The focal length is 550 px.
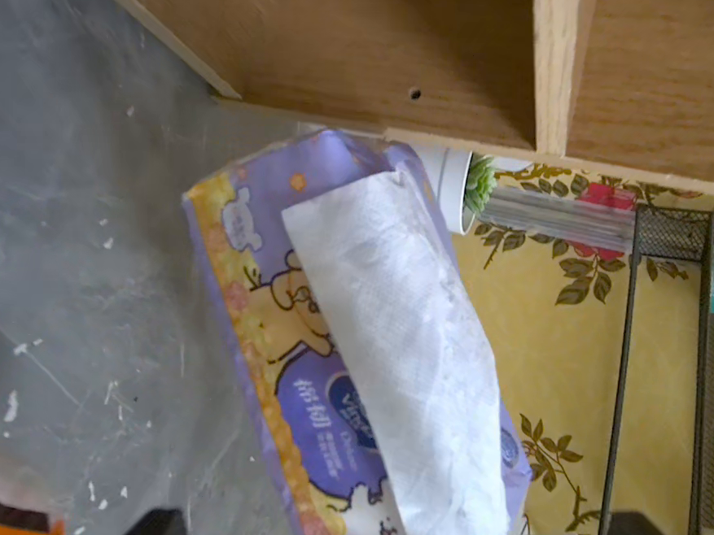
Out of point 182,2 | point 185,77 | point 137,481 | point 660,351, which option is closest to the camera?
point 182,2

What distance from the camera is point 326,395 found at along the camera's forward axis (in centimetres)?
14.4

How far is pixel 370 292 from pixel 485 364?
0.041 m

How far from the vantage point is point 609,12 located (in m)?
0.216

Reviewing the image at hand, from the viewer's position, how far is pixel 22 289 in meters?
0.206

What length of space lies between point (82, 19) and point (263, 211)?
4.67 inches

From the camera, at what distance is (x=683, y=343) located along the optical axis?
2.284ft

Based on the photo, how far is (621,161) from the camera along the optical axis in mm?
206

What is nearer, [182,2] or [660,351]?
[182,2]

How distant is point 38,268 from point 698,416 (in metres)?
0.609

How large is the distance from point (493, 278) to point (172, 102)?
0.629 metres

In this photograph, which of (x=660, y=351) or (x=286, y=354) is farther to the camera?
(x=660, y=351)

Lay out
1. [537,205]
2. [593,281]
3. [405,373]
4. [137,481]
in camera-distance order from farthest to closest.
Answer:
[537,205] → [593,281] → [137,481] → [405,373]

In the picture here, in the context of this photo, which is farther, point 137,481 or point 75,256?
point 137,481

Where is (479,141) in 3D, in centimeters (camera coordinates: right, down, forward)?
(5.2, -5.0, 22.6)

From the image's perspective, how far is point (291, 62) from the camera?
0.263 m

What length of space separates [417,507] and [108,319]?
169 millimetres

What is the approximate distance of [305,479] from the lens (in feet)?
0.492

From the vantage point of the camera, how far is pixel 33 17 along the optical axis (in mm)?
185

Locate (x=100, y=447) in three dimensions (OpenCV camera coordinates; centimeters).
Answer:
(-11.6, 7.7, 26.2)

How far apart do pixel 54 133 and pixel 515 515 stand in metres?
0.200

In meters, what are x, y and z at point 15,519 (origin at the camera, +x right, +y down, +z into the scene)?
(-0.082, 0.057, 0.141)

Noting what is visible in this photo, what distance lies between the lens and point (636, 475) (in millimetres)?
631
